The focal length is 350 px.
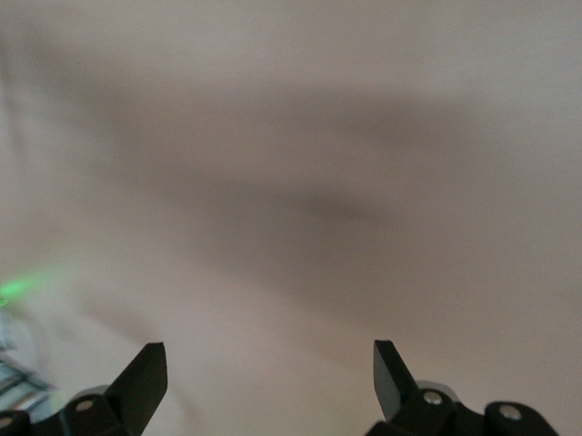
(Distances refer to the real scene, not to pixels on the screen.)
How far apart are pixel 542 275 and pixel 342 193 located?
201 mm

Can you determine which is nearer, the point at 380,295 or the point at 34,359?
the point at 380,295

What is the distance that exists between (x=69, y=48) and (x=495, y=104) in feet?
1.796

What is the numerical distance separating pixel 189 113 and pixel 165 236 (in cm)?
19.2

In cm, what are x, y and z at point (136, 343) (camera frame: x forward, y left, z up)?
(65.6, 29.4, -23.4)

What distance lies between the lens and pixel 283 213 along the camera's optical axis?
1.382 feet

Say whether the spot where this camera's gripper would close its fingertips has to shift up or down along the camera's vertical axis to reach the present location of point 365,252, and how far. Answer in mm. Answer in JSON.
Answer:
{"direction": "up", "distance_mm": 24}

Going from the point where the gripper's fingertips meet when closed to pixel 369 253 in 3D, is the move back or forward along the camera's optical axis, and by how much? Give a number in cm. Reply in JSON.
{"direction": "forward", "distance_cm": 22.4}

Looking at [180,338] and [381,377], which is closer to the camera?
[381,377]

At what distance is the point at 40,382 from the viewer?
93.3 centimetres

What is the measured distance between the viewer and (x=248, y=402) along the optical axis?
0.563m

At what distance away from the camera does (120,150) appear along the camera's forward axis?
0.513m

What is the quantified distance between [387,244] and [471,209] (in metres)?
0.089

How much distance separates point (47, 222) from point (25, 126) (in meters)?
0.177

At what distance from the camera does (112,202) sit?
55.8cm

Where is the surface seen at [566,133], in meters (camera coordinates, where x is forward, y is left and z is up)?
(0.278, -0.218, 0.068)

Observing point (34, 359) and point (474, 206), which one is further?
point (34, 359)

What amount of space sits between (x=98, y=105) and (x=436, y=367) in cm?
56.3

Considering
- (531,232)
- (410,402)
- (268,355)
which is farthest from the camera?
(268,355)

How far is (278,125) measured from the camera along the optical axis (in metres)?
0.388

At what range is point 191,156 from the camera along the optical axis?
0.456 meters

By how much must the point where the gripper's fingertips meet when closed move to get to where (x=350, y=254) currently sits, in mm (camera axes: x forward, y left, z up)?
(235, -75, 20)

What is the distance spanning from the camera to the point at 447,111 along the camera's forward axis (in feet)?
1.018

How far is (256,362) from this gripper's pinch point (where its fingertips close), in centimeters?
39.4

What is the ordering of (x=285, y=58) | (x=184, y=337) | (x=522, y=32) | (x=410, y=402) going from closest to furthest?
(x=410, y=402) → (x=522, y=32) → (x=285, y=58) → (x=184, y=337)

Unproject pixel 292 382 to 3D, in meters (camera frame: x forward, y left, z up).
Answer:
(0.503, 0.001, -0.235)

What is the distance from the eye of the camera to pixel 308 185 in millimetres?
395
